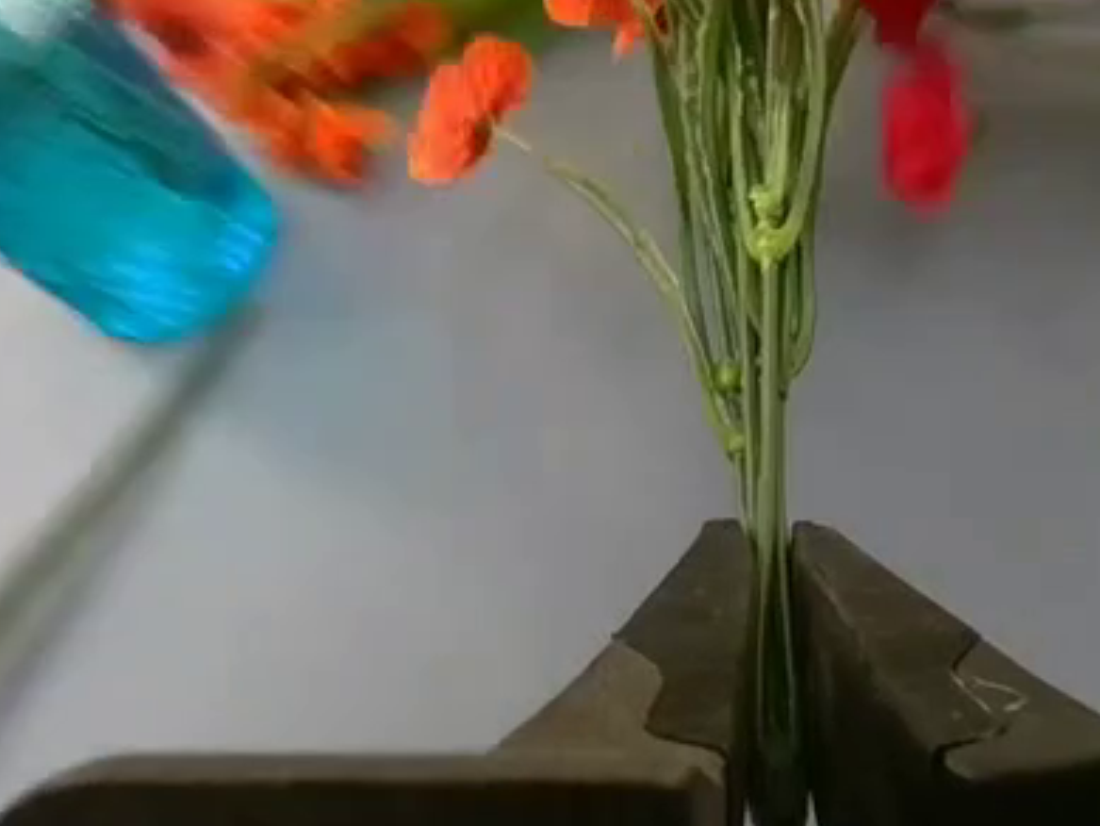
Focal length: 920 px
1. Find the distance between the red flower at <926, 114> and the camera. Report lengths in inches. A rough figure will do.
7 inches.
